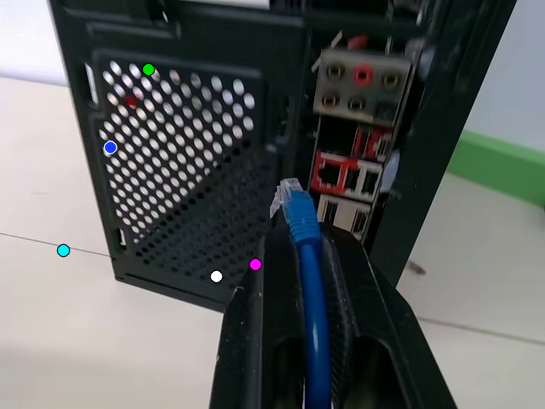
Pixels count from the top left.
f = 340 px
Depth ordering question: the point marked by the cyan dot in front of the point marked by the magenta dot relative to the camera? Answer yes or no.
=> No
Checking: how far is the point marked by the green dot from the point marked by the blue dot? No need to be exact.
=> Approx. 6 cm
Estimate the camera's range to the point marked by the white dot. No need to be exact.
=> Approx. 22 cm
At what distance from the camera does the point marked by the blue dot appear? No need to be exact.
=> Approx. 19 cm
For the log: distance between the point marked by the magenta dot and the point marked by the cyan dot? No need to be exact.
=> Approx. 25 cm
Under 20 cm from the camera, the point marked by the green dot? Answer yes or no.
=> Yes
